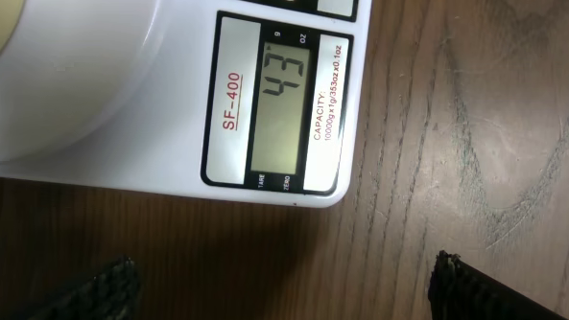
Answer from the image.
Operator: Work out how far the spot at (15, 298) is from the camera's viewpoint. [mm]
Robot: It's 145 mm away.
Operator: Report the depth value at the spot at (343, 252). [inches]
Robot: Close to 5.9 in.
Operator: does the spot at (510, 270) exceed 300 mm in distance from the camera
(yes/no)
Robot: No.
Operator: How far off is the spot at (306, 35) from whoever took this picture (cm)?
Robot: About 12.8 cm.
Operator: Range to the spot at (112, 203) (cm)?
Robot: Close to 14.5 cm.
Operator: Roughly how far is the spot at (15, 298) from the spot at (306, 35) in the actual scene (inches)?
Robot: About 7.0 in apart.
